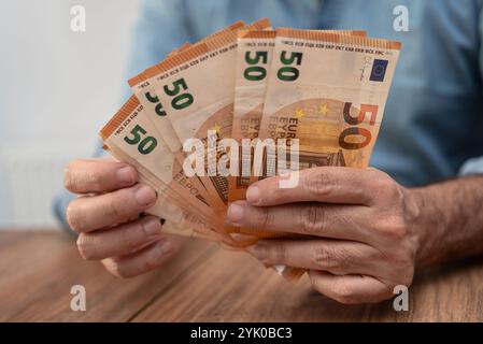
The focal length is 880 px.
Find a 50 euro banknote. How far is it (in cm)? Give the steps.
Location: (327, 97)
Opposite edges: (282, 273), (344, 34)
Span in pixels = √((344 - 282)² + (273 - 34)²) = 247 px
Real span ≈ 14.0 cm
Depth = focal length × real span / span in pixels = 880 × 14.0 / 247 = 49.9 cm
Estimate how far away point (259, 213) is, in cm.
50.7
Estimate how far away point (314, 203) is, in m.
0.51
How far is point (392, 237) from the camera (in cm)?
50.8
